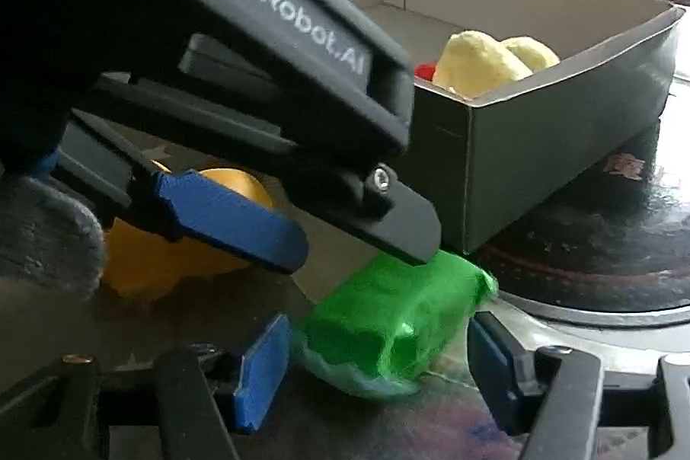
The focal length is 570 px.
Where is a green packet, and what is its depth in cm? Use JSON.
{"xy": [394, 322], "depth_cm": 15.9}
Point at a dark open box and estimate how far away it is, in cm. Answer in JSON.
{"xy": [569, 124], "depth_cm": 23.6}
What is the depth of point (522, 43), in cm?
27.1
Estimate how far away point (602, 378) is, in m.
0.085
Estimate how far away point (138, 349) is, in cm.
19.5
